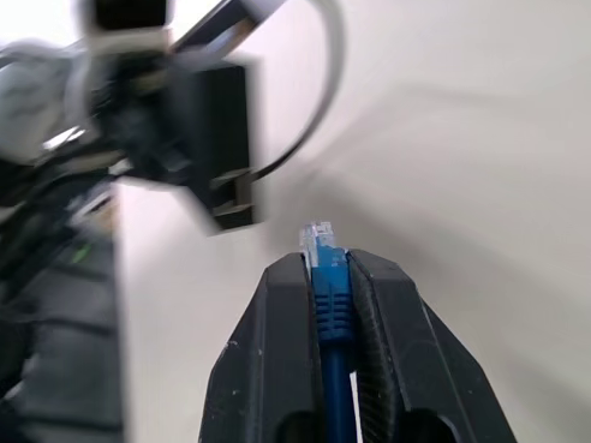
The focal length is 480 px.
Operator: Based on this photo, what's the distance between pixel 218,199 and pixel 228,71 (m)? Leave out the unit.
Robot: 0.043
Operator: Based on this photo, what's the distance between pixel 96,125 and pixel 226,76 (m)? Leave out the unit.
Robot: 0.120
Operator: Based on this photo, what's the distance between pixel 82,31 and pixel 328,153 (m)? Leave out the unit.
Robot: 0.182
Operator: Can you tell how far pixel 218,199 is from the camera (m)? Leave out the unit.
Robot: 0.163
Operator: quick q: pixel 226,76 under 0.06 metres from the cam?
Robot: nope
Operator: Guess how far pixel 328,153 is from the lens. In m, please. Leave out the unit.
Robot: 0.340
Operator: Compute the depth of pixel 155,41 in camera coordinates. In m, please. Leave out the unit.
Robot: 0.222
Operator: Which of pixel 96,125 or pixel 228,71 is the shorter distance from the camera?
Robot: pixel 228,71
